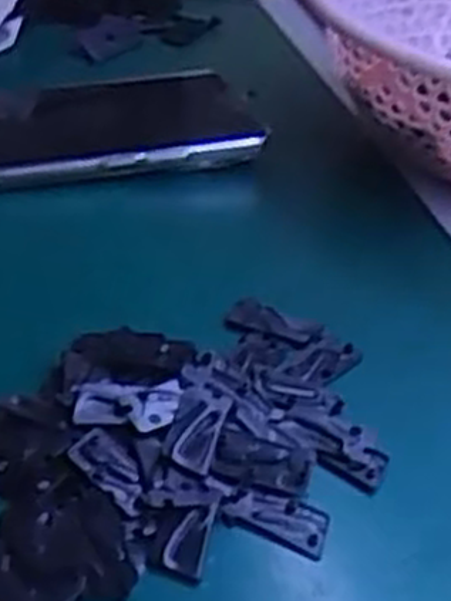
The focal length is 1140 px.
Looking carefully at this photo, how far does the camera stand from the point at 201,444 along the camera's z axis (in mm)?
367

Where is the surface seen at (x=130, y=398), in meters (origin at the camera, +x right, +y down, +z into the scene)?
(-0.032, 0.033, 0.378)

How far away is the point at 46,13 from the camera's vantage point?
0.66 m

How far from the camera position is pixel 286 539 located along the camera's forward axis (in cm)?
34.9

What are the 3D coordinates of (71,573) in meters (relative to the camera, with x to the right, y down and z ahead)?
(-0.045, 0.079, 0.328)

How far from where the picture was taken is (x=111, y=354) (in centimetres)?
40.3

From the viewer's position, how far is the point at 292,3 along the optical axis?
690 millimetres

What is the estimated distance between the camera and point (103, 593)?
0.33 m

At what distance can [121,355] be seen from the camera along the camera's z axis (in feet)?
1.32

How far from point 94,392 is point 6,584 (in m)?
0.08

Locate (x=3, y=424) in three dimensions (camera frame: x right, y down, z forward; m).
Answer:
(-0.072, 0.041, 0.371)

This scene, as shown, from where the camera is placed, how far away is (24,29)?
63.2 centimetres

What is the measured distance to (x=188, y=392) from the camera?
0.38m

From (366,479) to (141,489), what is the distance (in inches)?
2.96

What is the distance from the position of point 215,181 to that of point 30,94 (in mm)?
128

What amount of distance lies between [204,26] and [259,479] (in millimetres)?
355
